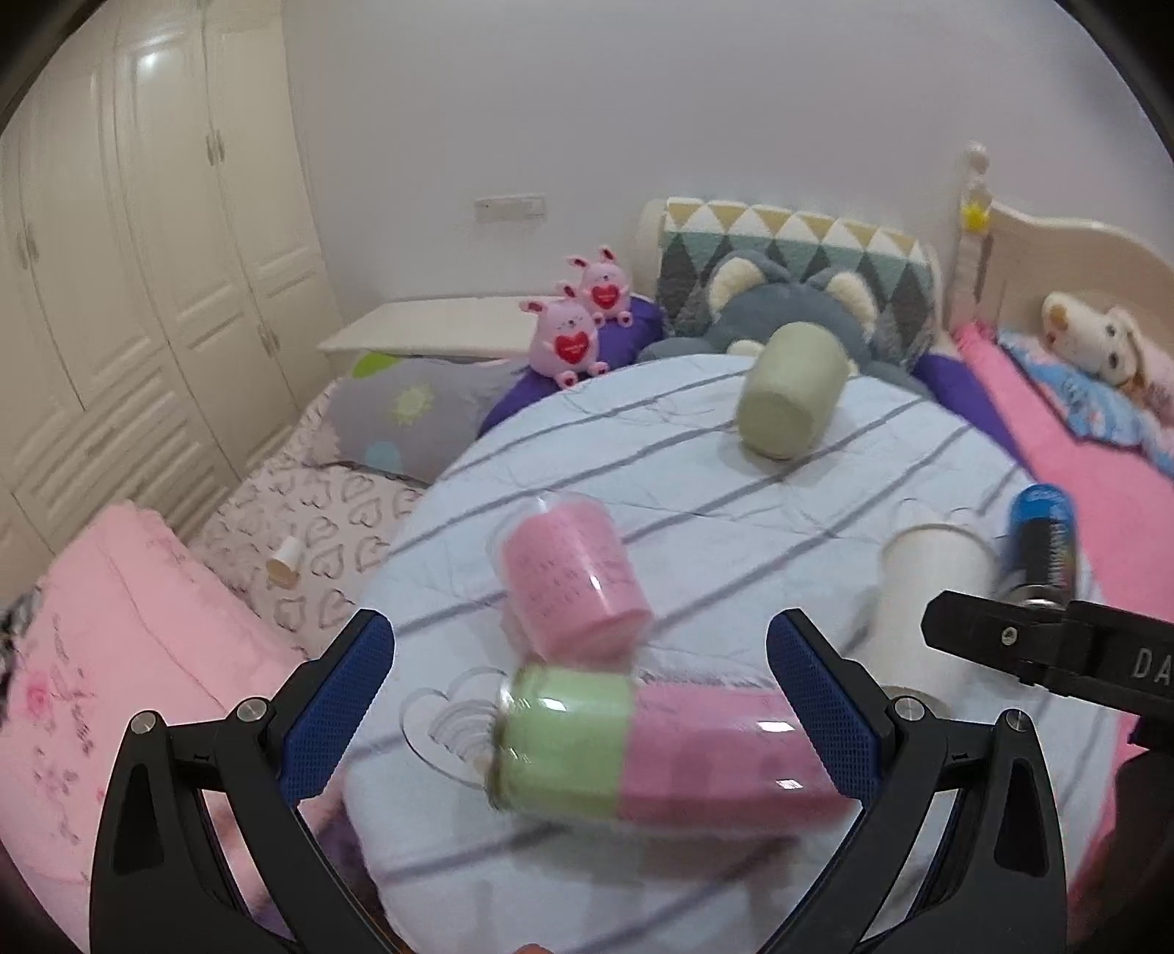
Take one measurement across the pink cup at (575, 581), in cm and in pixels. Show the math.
Real span: about 5.8 cm
Edges: (512, 609), (627, 559)
Span in pixels = sqrt((627 - 512)^2 + (609 - 559)^2) = 125 px
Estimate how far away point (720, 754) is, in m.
0.120
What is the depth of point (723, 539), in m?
0.266
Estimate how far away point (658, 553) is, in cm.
26.2
